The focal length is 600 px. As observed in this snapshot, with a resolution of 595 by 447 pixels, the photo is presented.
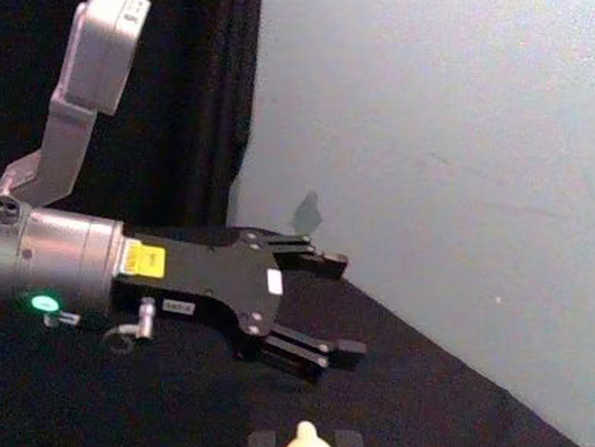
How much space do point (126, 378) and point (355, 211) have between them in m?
0.377

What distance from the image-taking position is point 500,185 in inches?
22.17

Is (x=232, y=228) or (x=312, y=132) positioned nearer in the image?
(x=312, y=132)

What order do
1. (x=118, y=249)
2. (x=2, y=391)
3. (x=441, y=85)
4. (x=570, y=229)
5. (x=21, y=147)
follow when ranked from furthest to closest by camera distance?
(x=21, y=147) → (x=441, y=85) → (x=570, y=229) → (x=2, y=391) → (x=118, y=249)

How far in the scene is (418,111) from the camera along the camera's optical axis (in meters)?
0.651

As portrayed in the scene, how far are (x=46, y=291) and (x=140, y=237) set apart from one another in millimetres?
63

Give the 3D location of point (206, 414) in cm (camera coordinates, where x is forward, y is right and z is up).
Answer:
(43.3, -6.7, -14.2)

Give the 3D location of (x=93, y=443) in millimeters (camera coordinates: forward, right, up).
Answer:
(377, -134, -144)

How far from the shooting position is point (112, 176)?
947mm

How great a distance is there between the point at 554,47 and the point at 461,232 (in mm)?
187

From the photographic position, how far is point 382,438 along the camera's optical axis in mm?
444

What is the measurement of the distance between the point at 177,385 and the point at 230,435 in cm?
7.1

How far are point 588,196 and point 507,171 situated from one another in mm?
82

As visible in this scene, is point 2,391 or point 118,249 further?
point 2,391

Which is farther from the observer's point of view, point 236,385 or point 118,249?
point 236,385

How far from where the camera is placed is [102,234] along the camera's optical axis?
0.325 meters

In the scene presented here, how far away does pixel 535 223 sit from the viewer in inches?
20.95

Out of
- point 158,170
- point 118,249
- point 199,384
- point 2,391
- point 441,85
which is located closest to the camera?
point 118,249

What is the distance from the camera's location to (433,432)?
1.524 feet

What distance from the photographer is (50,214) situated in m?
0.323

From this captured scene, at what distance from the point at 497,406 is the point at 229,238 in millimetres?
442

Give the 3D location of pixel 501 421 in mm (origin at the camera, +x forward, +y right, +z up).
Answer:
(493, 171, -166)

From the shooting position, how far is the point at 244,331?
0.320m
